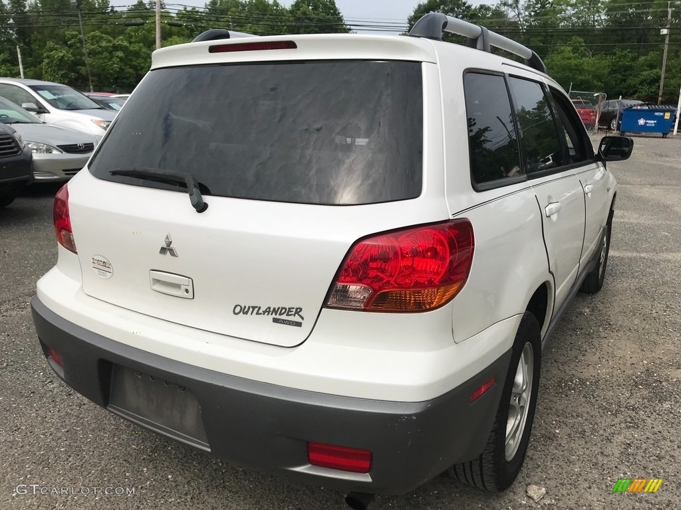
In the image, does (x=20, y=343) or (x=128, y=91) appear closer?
(x=20, y=343)

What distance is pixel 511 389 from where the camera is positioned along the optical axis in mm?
2141

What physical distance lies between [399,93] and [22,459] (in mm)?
2263

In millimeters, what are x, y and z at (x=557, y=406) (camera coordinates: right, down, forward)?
(1180, 822, 3088)

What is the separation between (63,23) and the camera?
69.9 meters

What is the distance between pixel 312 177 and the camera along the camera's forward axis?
182 cm

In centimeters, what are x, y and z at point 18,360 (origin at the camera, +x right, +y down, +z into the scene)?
(-194, 64, 343)

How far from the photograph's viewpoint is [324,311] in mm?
1737

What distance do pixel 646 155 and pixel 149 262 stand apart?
19129mm

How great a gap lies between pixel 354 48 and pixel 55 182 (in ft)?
24.7

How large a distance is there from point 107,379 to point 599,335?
11.0ft

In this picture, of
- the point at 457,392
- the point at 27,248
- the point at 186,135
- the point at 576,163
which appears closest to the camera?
the point at 457,392

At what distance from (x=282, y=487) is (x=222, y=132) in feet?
4.83

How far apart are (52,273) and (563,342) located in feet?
10.5

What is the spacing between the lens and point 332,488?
5.92ft

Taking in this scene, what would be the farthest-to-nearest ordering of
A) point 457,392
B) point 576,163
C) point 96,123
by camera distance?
1. point 96,123
2. point 576,163
3. point 457,392

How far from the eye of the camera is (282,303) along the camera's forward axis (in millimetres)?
1779

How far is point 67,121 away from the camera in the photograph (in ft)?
31.8

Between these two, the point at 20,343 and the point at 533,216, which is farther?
the point at 20,343

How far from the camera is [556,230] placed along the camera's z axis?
267cm

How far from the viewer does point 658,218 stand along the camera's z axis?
8258 mm

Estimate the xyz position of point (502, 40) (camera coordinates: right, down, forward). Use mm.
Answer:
(841, -1117, 2951)

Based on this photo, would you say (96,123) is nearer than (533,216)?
No
